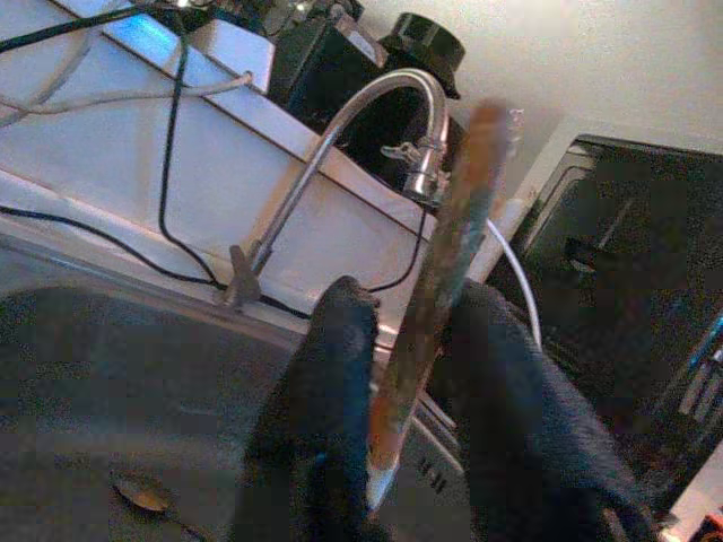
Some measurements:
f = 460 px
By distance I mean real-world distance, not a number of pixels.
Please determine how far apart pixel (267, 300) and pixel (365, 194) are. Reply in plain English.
distance from pixel (267, 300) to pixel (365, 194) is roughly 19.9 cm

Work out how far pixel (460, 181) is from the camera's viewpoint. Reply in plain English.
The image puts pixel (460, 181) at a depth of 8.3 cm.

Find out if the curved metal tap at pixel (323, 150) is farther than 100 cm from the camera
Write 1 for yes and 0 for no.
0

